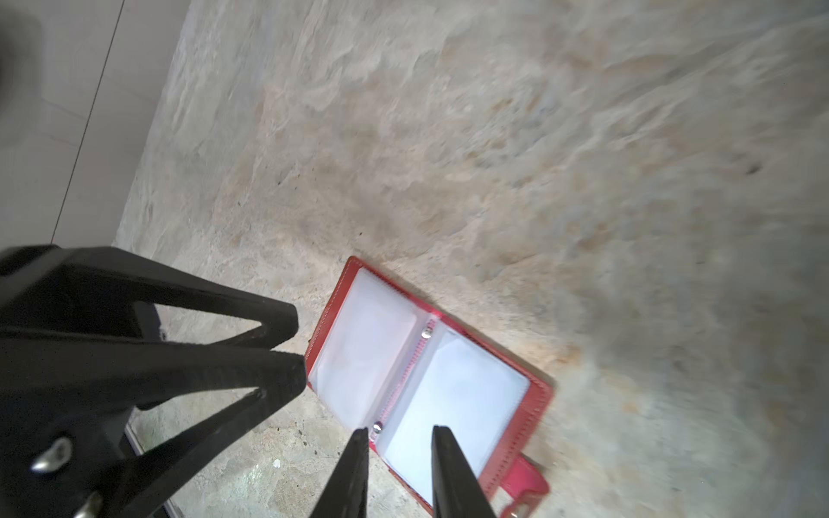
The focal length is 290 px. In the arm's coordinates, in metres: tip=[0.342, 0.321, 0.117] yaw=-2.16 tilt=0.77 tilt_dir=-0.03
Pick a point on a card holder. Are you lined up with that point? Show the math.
Card holder: at (448, 395)
Where the gripper would land if lowered vertically: (468, 391)
Error right in the image ~ -0.012 m
Error up in the image ~ -0.003 m
Image right, in the arm's axes = (cos(yaw), sin(yaw)) = (cos(-2.16), sin(-2.16)) = (-0.556, -0.831)
Image up, in the arm's axes = (-sin(yaw), cos(yaw)) = (0.831, -0.556)
Move = error right * image right + error up * image up = -0.012 * (-0.556, -0.831) + (-0.003) * (0.831, -0.556) = (0.004, 0.012) m
New position = tip + move = (0.342, 0.321) + (0.004, 0.012) = (0.346, 0.333) m
Length of the move = sqrt(0.004**2 + 0.012**2) = 0.013 m
Lined up (within 0.02 m)? 0.013 < 0.02, so yes
